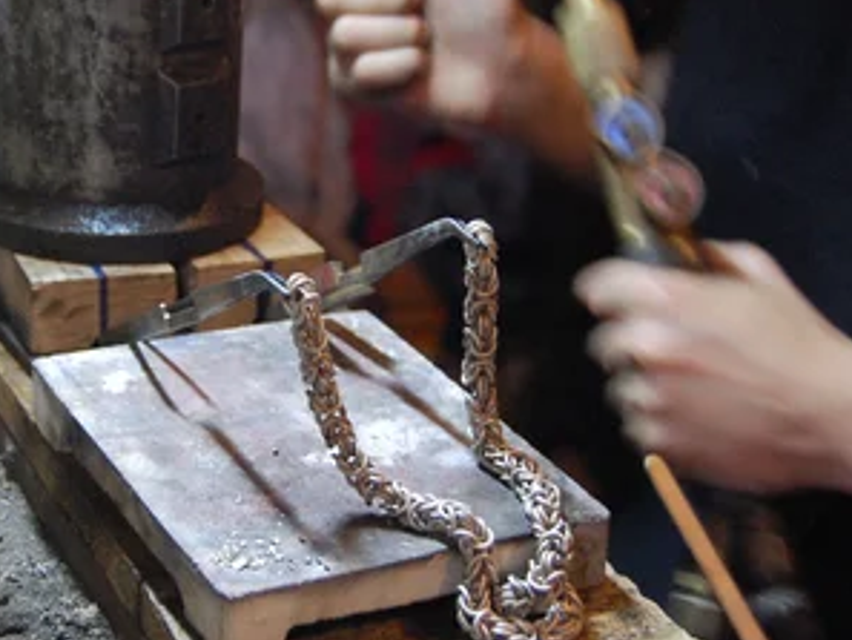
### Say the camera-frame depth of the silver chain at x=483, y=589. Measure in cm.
approx. 97.7 cm

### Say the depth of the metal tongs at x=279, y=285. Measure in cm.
approx. 101.5 cm

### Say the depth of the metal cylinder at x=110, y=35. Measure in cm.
approx. 115.7 cm

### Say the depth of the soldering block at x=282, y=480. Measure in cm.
approx. 101.8 cm

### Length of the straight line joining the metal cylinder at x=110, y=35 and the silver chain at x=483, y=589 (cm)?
approx. 32.9 cm

